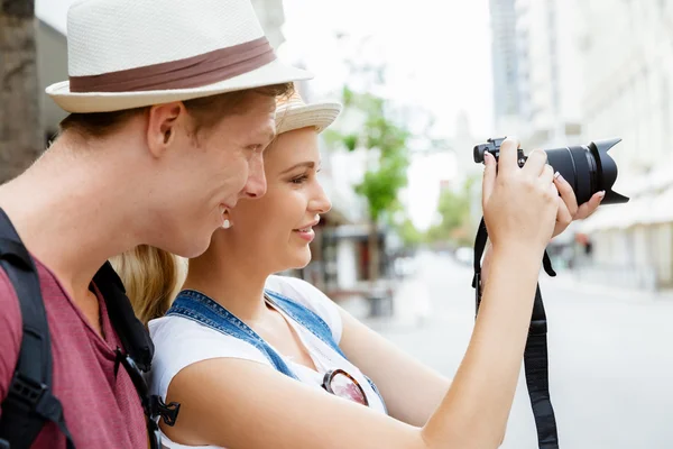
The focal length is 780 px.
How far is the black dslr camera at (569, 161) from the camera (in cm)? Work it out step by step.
Edges: (476, 162), (616, 164)
Actual size ≈ 28.9 cm
Apparent size = sqrt((616 - 476)^2 + (164 - 162)^2) = 140 px
Depth = focal length * actual size / apparent size = 780 * 28.9 / 140 = 161.0 cm
